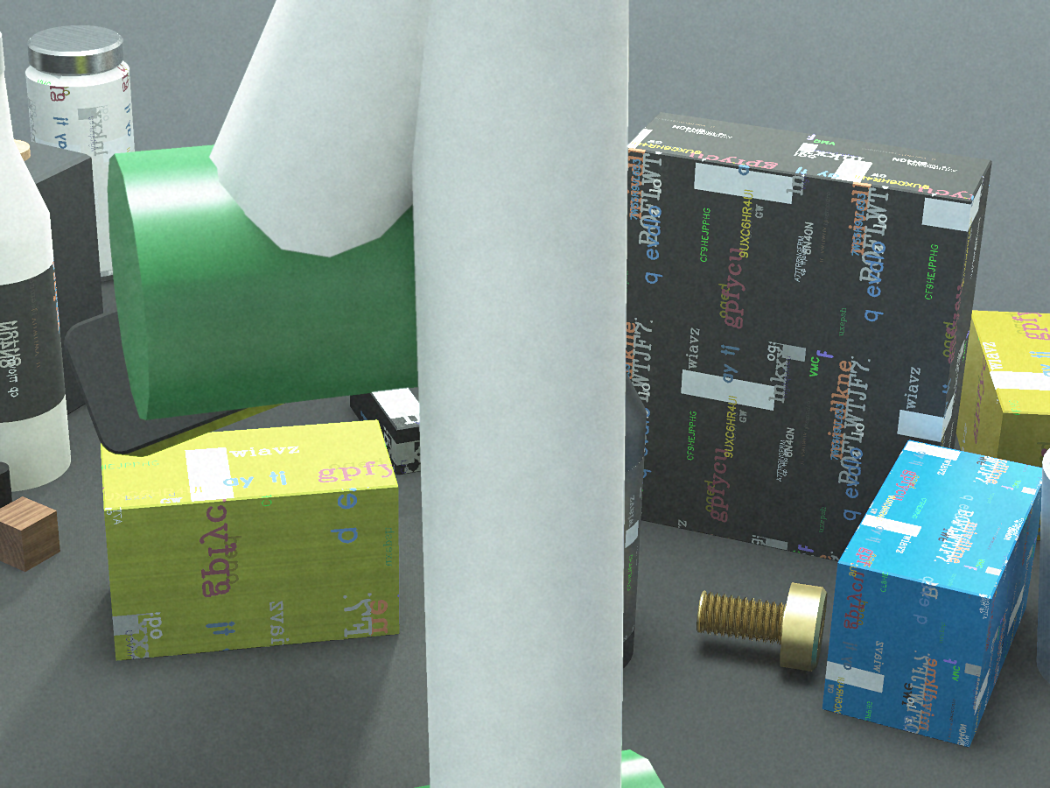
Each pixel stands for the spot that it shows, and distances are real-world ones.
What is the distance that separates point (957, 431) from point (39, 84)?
1.878 feet

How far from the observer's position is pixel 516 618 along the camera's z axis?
21.77 inches

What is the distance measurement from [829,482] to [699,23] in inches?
24.87

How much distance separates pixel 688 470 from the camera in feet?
3.38

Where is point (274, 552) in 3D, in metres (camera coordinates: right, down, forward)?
(-0.111, 0.070, 0.923)

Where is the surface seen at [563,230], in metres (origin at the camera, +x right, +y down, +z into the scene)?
(0.010, -0.040, 0.516)

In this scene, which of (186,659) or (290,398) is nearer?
(290,398)

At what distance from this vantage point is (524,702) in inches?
22.14

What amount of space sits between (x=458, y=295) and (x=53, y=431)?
587mm

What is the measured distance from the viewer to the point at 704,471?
1.03 metres

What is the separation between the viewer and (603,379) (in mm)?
538

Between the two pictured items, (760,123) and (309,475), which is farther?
(760,123)

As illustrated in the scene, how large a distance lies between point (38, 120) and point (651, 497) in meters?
0.46

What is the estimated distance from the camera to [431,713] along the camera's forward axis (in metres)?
0.59

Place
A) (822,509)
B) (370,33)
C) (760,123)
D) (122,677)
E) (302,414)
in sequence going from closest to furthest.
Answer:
(370,33) < (122,677) < (822,509) < (302,414) < (760,123)

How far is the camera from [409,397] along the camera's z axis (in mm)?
1107

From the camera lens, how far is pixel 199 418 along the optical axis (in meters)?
0.71

